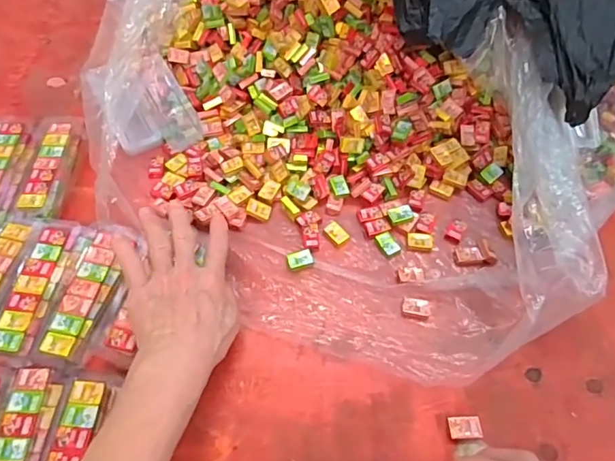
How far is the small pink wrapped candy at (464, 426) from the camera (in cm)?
39.5
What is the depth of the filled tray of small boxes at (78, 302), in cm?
43.8
